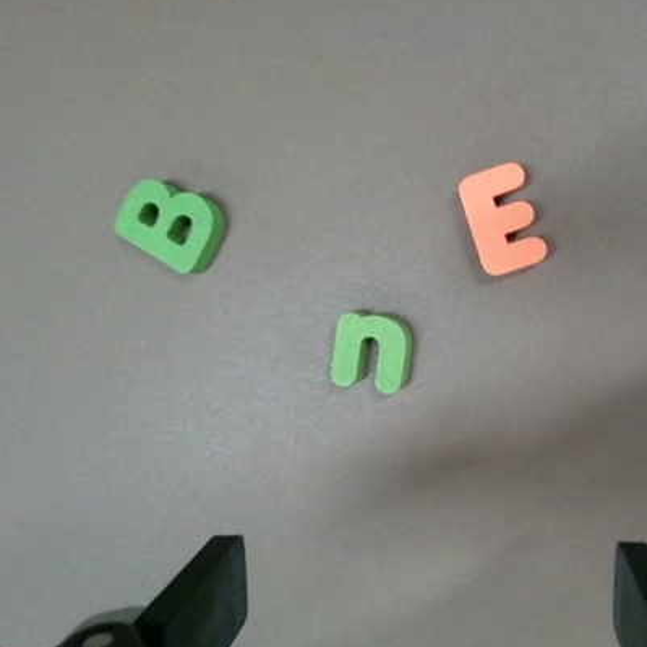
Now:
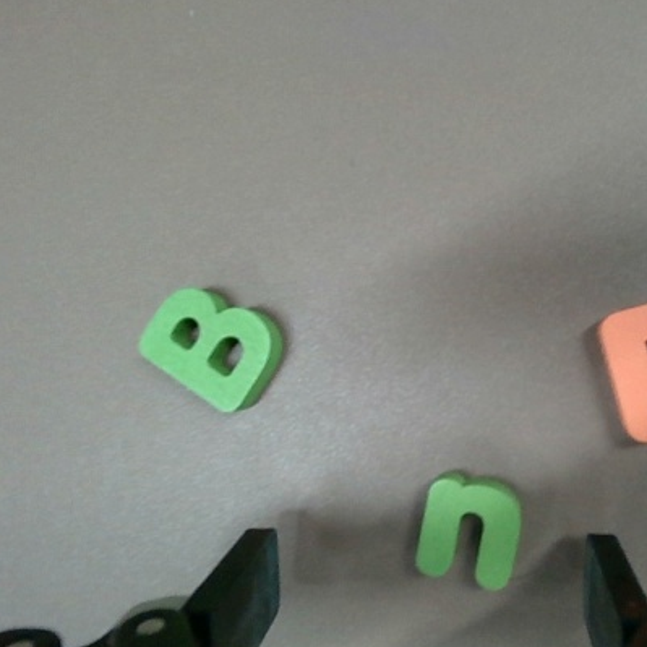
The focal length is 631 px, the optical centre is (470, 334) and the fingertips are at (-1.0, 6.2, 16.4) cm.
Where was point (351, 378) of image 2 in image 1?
[277, 244]
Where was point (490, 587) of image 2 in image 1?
[386, 392]
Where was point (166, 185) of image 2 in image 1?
[126, 100]
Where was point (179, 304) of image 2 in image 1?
[141, 192]
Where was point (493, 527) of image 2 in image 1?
[386, 346]
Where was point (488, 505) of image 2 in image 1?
[382, 330]
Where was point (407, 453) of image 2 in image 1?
[323, 298]
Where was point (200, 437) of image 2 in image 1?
[165, 293]
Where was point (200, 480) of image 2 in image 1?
[168, 325]
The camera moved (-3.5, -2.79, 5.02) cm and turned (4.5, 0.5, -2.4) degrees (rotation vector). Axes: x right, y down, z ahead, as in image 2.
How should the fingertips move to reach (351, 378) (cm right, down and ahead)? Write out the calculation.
Same point in image 1: (277, 244)
Lens distortion: small
Without the rotation = (277, 244) rotated by (-4.5, -0.5, 2.4) degrees = (276, 286)
Disparity in y = 286 − 378 = -92 px
Pixels from centre = 286 − 334 = -48 px
Depth = (focal length × move down − pixels from centre × move ahead) / disparity = (631 × (-2.79) − (-48) × 5.02) / (-92) = (-1760.49 − (-240.96)) / (-92) = -1519.53 / (-92) = 16.5 cm
Right of the camera = (x − centre x) × depth / focal length = (351 − 470) × 16.5 / 631 = -3.1 cm
Down from the camera = (y − centre y) × depth / focal length = (378 − 334) × 16.5 / 631 = 1.2 cm
From the fingertips = (right, down, depth) − fingertips = (-3.1, 1.2, 16.5) − (-1.0, 6.2, 16.4) = (-2.1, -5.0, 0.1) cm
Is that point where the fingertips would close? no
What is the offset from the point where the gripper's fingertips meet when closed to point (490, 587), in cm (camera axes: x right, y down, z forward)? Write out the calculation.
Same point in image 1: (386, 392)
Lens distortion: small
Without the rotation = (386, 392) rotated by (-4.5, -0.5, 2.4) degrees = (376, 439)
Disparity in y = 439 − 587 = -148 px
Pixels from centre = 439 − 334 = 105 px
Depth = (focal length × move down − pixels from centre × move ahead) / disparity = (631 × (-2.79) − 105 × 5.02) / (-148) = (-1760.49 − 527.1) / (-148) = -2287.59 / (-148) = 15.5 cm
Right of the camera = (x − centre x) × depth / focal length = (490 − 470) × 15.5 / 631 = 0.5 cm
Down from the camera = (y − centre y) × depth / focal length = (587 − 334) × 15.5 / 631 = 6.2 cm
From the fingertips = (right, down, depth) − fingertips = (0.5, 6.2, 15.5) − (-1.0, 6.2, 16.4) = (1.5, 0.0, -0.9) cm
Is that point where the fingertips would close? yes
